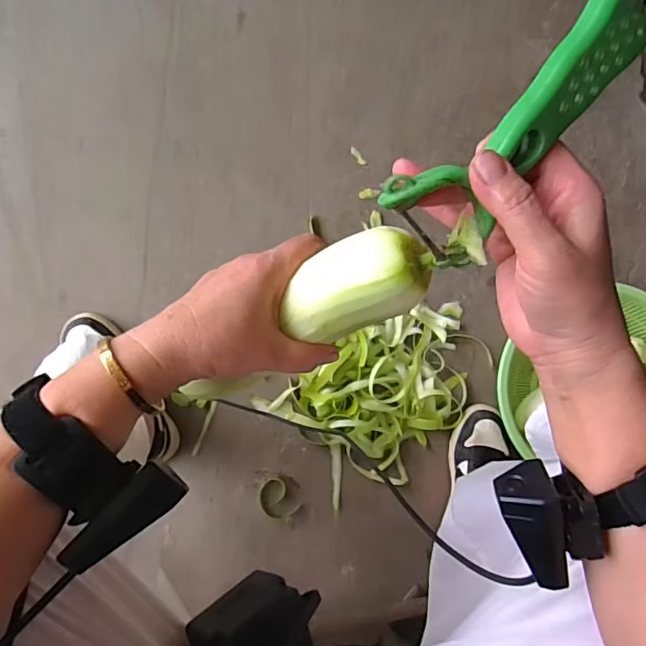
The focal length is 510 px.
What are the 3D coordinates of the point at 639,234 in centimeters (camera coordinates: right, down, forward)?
(51.2, -14.2, 80.2)

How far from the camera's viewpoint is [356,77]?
83.7 centimetres

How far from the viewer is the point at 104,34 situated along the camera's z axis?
32.65 inches

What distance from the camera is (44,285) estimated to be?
778mm

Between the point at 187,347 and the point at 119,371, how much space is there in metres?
0.037

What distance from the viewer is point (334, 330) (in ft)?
1.044

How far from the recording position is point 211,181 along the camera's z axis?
2.651 ft

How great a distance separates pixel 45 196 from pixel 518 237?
759mm

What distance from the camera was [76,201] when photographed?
78.6 centimetres

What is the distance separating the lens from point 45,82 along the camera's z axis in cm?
80.9

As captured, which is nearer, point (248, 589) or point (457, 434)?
point (248, 589)

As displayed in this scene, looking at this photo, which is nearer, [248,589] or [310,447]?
[248,589]

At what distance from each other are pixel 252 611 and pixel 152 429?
0.356 m

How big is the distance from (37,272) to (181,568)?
48.3 centimetres

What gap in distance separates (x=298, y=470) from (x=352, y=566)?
165mm

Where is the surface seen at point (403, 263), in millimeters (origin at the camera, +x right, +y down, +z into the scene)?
(45, -33, 285)

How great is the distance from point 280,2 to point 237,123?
0.707 feet

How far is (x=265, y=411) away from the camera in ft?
2.521

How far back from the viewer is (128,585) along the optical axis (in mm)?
351

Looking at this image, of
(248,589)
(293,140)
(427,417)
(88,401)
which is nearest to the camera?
(88,401)

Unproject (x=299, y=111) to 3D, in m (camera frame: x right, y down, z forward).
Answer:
(-0.035, -0.335, 0.832)

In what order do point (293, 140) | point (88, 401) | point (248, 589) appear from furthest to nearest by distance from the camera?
point (293, 140), point (248, 589), point (88, 401)
